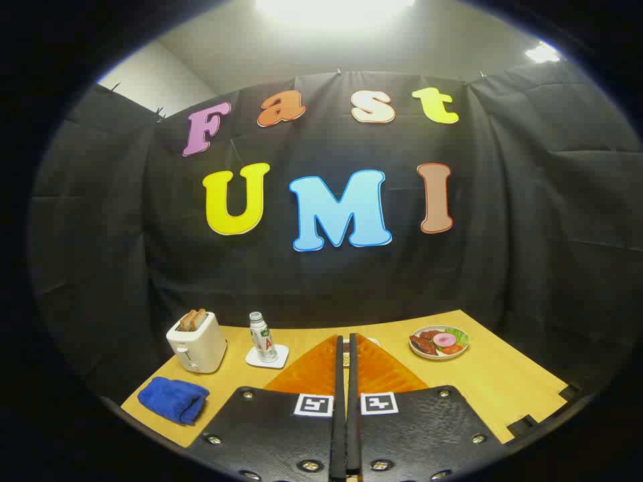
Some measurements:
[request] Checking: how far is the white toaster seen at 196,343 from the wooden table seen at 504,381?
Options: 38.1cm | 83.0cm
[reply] 83.0cm
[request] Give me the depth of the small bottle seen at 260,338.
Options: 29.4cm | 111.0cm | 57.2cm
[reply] 57.2cm
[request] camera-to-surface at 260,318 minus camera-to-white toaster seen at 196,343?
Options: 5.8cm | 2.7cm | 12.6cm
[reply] 12.6cm
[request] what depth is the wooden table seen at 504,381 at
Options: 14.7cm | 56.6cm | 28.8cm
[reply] 28.8cm
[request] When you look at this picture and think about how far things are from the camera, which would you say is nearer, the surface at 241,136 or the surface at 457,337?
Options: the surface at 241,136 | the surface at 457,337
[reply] the surface at 457,337
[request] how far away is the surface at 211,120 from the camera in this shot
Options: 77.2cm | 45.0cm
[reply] 77.2cm
